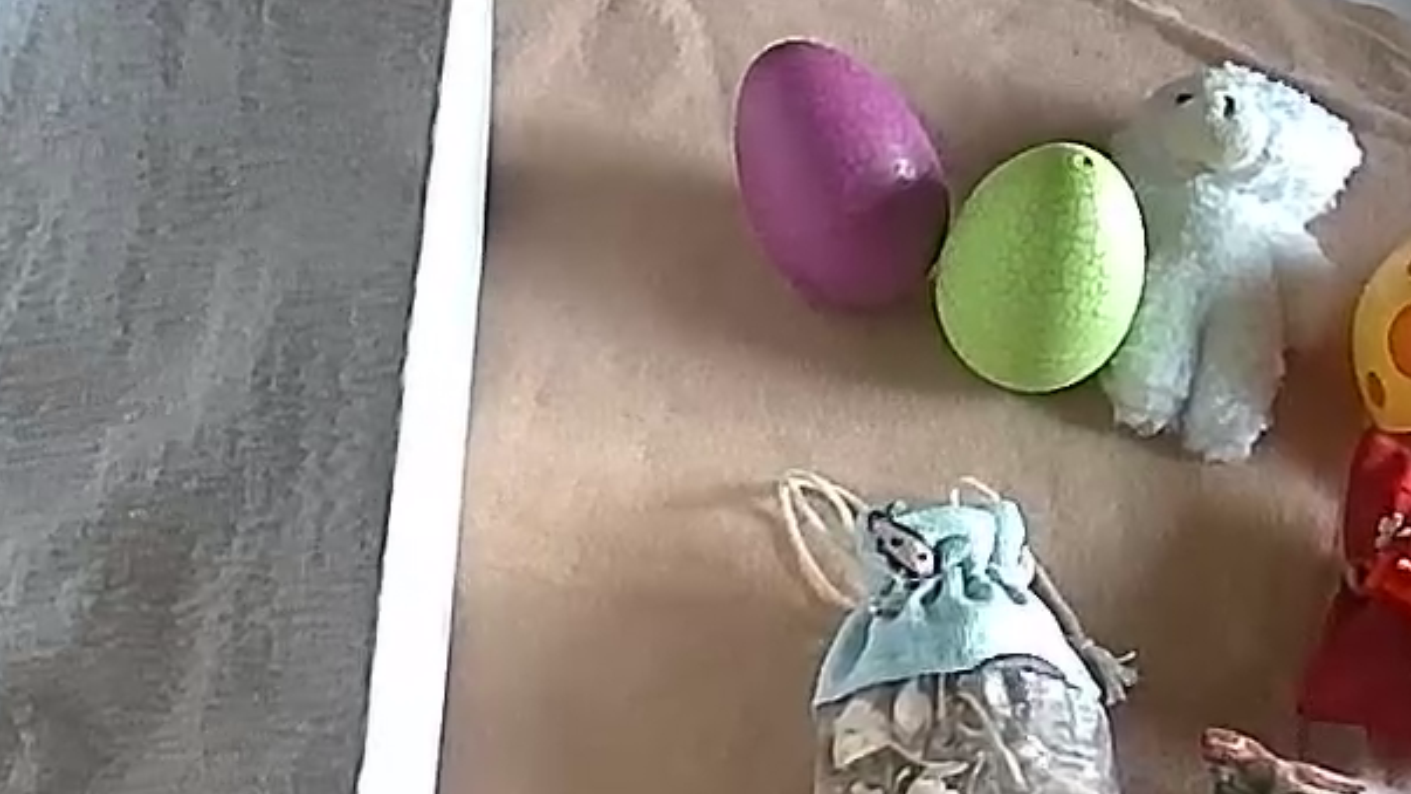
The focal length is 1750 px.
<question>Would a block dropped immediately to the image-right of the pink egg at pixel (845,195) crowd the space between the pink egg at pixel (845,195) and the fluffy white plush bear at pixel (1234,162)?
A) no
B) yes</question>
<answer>B) yes</answer>
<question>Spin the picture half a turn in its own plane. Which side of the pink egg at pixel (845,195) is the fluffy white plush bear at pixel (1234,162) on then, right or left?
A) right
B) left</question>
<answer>B) left</answer>
